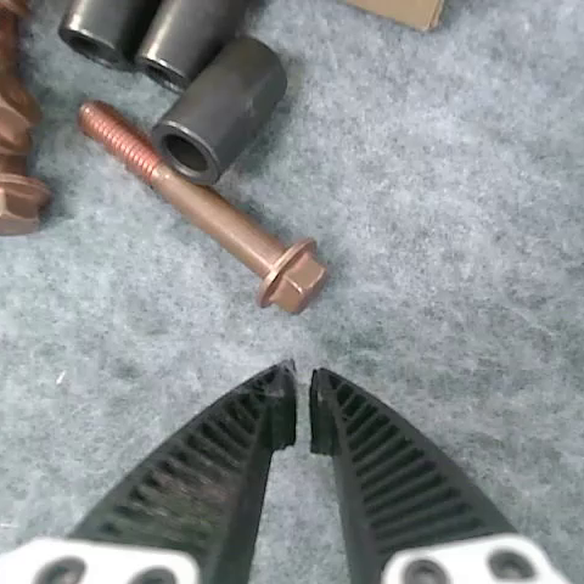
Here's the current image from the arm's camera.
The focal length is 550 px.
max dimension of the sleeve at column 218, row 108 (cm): 3.6
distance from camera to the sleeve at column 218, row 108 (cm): 12.4
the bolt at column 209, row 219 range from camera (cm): 13.2
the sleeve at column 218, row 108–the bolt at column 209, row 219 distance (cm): 2.5
